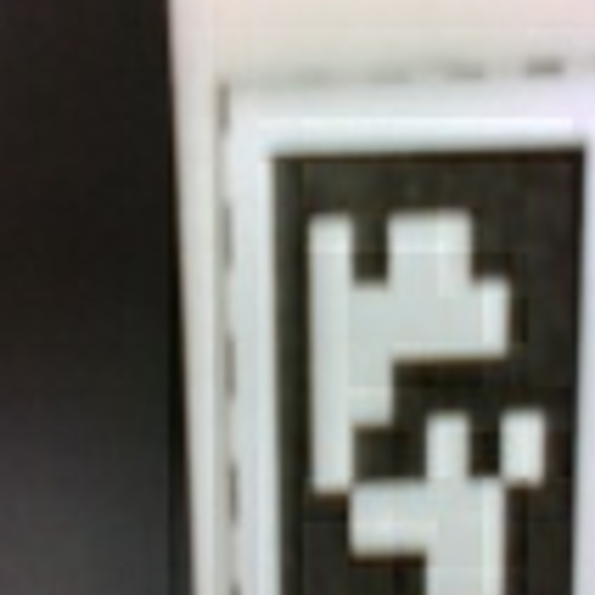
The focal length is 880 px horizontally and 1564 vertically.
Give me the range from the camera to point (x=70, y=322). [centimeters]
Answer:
Estimated at 8.7 centimeters.
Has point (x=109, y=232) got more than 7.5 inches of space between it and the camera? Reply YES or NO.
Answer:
NO.
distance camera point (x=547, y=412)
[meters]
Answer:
Around 0.055 meters.
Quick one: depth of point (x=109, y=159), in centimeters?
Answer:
Approximately 8.4 centimeters.
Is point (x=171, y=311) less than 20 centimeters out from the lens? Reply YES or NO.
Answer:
YES.
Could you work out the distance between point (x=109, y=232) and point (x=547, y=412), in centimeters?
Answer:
Close to 4.6 centimeters.
